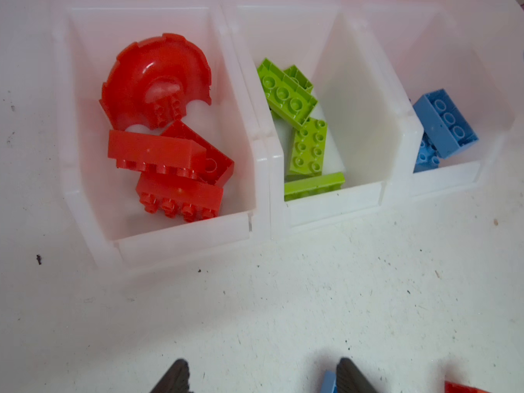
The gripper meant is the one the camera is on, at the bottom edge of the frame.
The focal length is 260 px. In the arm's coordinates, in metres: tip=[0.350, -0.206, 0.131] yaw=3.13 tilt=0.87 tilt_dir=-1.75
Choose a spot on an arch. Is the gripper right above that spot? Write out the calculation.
Arch: pixel (155, 80)
Going straight down, the gripper lands at: (231, 358)
Offset right in the image: about -0.073 m
Offset up in the image: about 0.194 m
Image right, in the arm's axes = (cos(yaw), sin(yaw)) = (cos(3.13), sin(3.13)) = (-1.000, 0.012)
Image up, in the arm's axes = (-sin(yaw), cos(yaw)) = (-0.012, -1.000)
Move = offset right * image right + offset up * image up = -0.073 * (-1.000, 0.012) + 0.194 * (-0.012, -1.000) = (0.071, -0.195) m
Goal = tip + move = (0.350, -0.206) + (0.071, -0.195) = (0.421, -0.401) m
Distance to move = sqrt(0.071^2 + (-0.195)^2) = 0.208 m
Lined up (within 0.02 m)? 0.208 >= 0.02, so no
